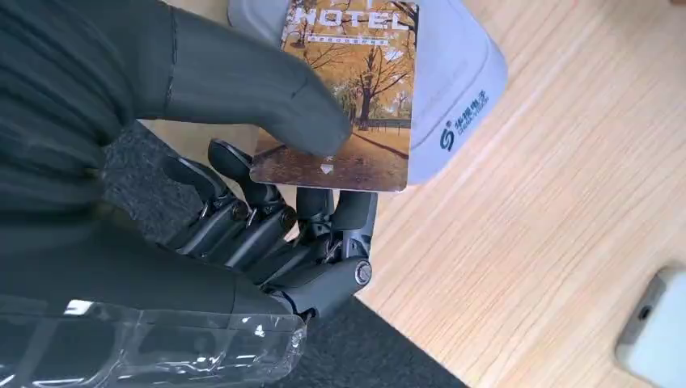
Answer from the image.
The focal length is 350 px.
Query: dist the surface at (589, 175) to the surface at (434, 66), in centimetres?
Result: Approximately 14.0cm.
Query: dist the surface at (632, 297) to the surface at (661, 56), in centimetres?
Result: Approximately 16.3cm.
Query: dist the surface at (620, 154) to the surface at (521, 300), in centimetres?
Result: Approximately 11.6cm.
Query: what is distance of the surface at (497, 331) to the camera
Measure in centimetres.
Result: Approximately 22.4cm.
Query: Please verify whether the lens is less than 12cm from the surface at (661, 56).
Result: no
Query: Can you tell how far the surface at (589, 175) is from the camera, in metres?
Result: Close to 0.224m.
